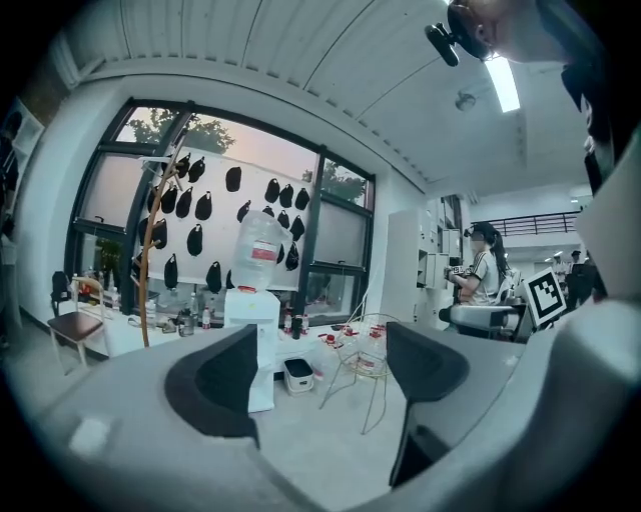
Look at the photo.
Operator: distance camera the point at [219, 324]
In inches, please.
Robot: approx. 45.3 inches
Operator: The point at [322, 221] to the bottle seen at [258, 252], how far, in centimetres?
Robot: approx. 105.5 centimetres
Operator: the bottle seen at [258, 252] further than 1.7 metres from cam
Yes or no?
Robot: no
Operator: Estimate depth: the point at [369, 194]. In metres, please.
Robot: approx. 2.211 metres
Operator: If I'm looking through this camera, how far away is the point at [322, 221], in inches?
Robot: approx. 68.5 inches
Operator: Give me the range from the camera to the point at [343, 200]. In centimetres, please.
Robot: approx. 185.7 centimetres
